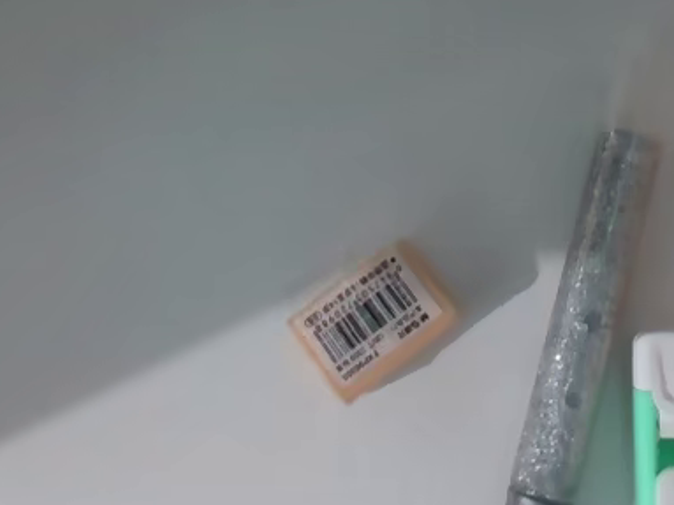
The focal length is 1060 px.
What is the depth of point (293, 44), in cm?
25.1
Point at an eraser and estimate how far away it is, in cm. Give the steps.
Location: (386, 310)
Edges: (316, 362), (434, 277)
Apparent span = √((434 − 316)² + (362 − 277)²) = 145 px
Real span ≈ 3.1 cm
Depth = focal length × real span / apparent span = 1060 × 3.1 / 145 = 22.7 cm
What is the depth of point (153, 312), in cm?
24.2
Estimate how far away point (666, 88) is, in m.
0.24
